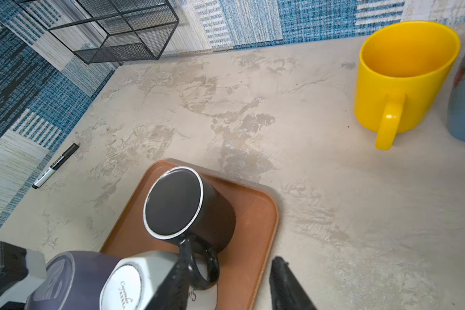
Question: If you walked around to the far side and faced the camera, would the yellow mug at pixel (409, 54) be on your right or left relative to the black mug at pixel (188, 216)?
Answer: left

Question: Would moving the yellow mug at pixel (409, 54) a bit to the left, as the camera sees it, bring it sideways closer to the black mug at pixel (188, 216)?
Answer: yes

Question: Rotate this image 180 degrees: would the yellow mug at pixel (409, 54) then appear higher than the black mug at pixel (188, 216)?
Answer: no

